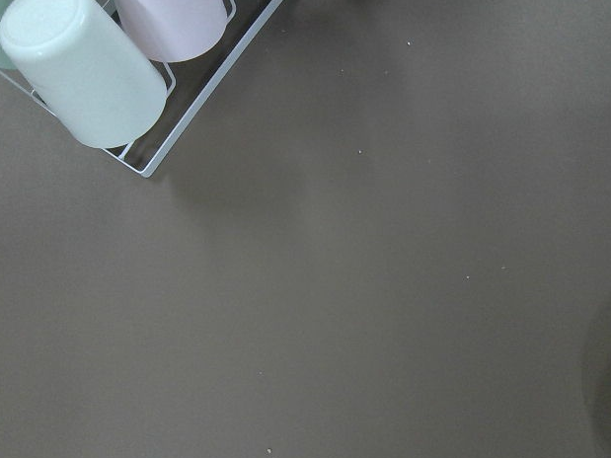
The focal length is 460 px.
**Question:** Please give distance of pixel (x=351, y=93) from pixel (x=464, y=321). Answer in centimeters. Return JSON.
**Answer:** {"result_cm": 21.7}

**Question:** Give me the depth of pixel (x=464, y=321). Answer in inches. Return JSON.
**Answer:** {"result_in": 14.6}

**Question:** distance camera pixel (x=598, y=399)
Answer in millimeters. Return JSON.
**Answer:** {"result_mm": 355}

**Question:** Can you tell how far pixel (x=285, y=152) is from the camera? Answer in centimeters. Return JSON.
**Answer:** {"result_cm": 40.2}

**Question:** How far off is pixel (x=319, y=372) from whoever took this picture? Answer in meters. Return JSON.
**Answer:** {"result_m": 0.368}

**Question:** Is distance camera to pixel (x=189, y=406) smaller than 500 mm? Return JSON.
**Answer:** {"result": true}

